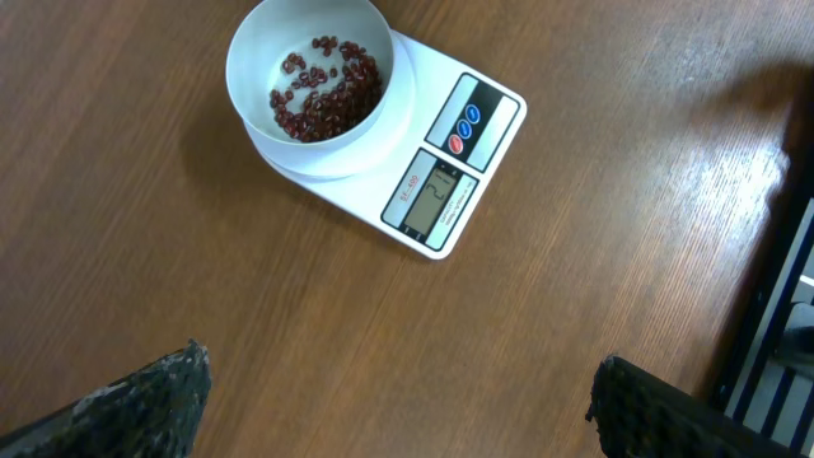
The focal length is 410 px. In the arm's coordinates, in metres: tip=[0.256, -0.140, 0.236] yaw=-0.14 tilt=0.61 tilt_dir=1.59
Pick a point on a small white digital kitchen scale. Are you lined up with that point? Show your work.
Small white digital kitchen scale: pixel (434, 145)
Where the gripper would land if lowered straight down: (439, 316)
Offset right in the picture ~ -0.002 m
Offset up in the picture ~ 0.138 m
Picture right, in the arm's axes = (cos(yaw), sin(yaw)) = (cos(-0.14), sin(-0.14)) = (0.990, -0.140)
Picture up, in the arm's axes = (-sin(yaw), cos(yaw)) = (0.140, 0.990)
Move = offset right * picture right + offset up * picture up = -0.002 * (0.990, -0.140) + 0.138 * (0.140, 0.990) = (0.017, 0.137) m
Target = tip + move = (0.256, -0.140) + (0.017, 0.137) = (0.273, -0.003) m
Distance to move = sqrt(0.017**2 + 0.137**2) = 0.138 m
Lined up (within 0.02 m)? 0.138 >= 0.02, so no
